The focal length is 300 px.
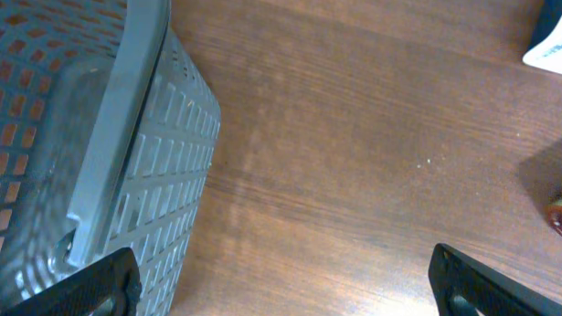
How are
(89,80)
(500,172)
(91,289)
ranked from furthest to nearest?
(89,80)
(500,172)
(91,289)

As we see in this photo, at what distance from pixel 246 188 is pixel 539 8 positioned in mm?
453

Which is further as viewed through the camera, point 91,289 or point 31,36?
point 31,36

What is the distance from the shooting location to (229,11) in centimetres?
41.5

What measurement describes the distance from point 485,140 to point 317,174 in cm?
22.3

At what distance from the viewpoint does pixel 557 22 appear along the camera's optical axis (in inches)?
12.75

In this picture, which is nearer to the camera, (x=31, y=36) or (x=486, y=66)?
(x=31, y=36)

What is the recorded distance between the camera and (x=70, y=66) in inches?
16.22

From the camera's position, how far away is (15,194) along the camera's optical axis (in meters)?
0.40

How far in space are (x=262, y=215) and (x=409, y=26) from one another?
0.32 meters

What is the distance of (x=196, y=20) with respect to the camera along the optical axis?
0.42 metres

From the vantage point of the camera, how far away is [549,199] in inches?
14.50

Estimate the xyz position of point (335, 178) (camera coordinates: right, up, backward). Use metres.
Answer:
(0.073, -0.027, -0.393)

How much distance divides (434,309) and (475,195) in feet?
0.51

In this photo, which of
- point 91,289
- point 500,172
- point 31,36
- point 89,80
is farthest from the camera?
point 89,80

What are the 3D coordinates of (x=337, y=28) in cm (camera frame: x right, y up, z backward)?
(7.7, 17.6, -40.1)

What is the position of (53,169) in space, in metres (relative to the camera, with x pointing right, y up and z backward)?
(-0.316, -0.016, -0.414)

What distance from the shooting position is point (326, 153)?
0.40 meters

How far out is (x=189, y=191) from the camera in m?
0.32

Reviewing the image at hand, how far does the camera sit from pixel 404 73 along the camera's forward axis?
15.38 inches

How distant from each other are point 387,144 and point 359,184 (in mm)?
64

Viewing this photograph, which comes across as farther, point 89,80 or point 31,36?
point 89,80

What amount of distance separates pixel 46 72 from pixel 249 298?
0.41 m
